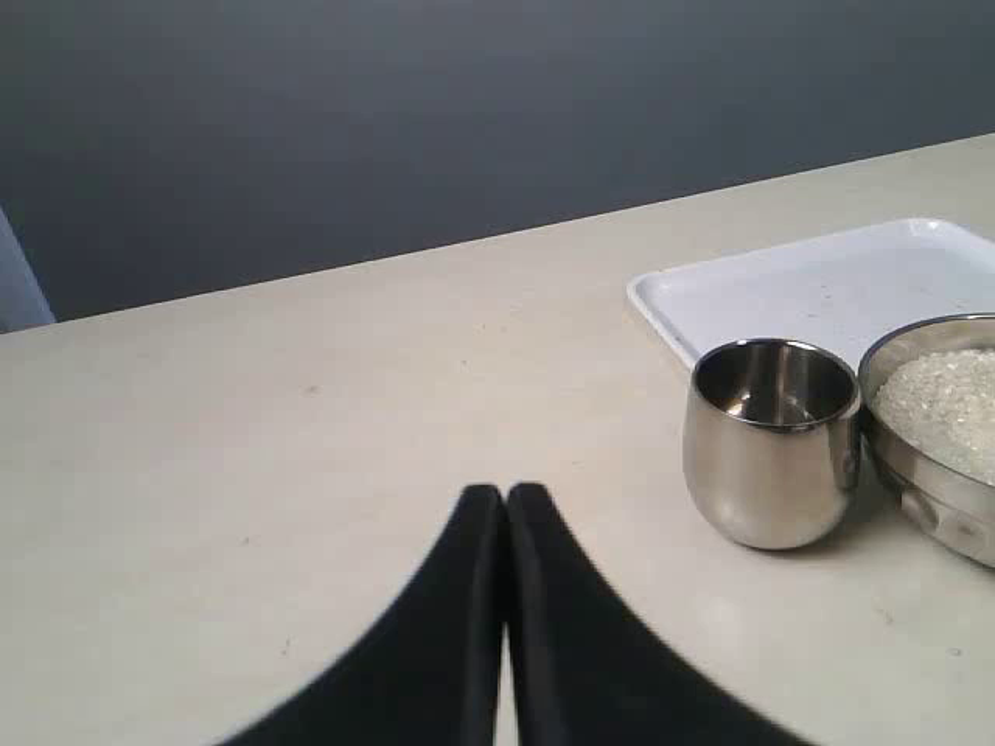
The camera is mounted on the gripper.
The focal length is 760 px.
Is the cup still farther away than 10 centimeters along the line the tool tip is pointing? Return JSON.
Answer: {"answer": true}
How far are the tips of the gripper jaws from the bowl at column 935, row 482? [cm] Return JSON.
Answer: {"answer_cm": 27.2}
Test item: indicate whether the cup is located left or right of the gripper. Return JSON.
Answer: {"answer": "right"}
